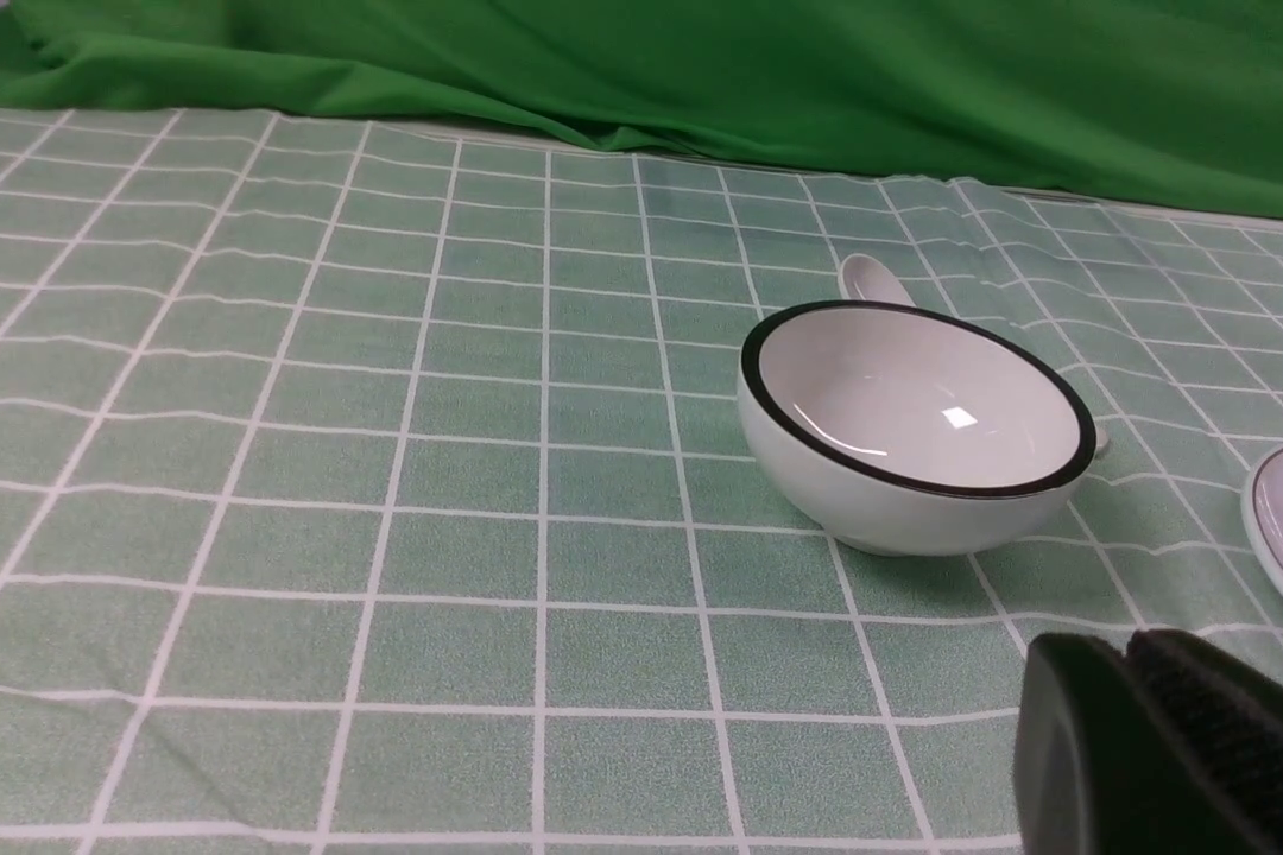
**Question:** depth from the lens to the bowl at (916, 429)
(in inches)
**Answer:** About 14.7 in from the camera.

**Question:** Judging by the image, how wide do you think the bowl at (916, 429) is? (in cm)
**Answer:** Roughly 11.1 cm.

